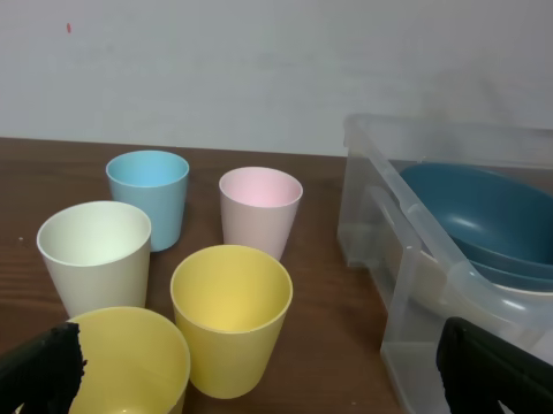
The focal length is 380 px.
Prompt: Side offset from my fingertips to the pink cup @ (262, 191)?
Response: Right: 0.01 m

Prompt: How much lateral travel brings the tool tip in line with the blue bowl @ (522, 235)?
A. left: 0.26 m
B. right: 0.26 m
Response: B

Prompt: Which way should the end effector shift to line up with the yellow cup @ (230, 282), left or right?
A. right
B. left
Response: B

Prompt: remaining end effector advance to the blue bowl @ (522, 235)?
A. 0.24 m
B. 0.40 m
Response: A

Prompt: Forward gap along the approach axis between gripper tips and the yellow cup @ (230, 282)?
A. 0.22 m
B. 0.15 m
C. 0.33 m
Response: B

Prompt: Distance the end effector must still advance to come level with the pink cup @ (262, 191)?
A. 0.85 m
B. 0.48 m
C. 0.27 m
D. 1.51 m
Response: C

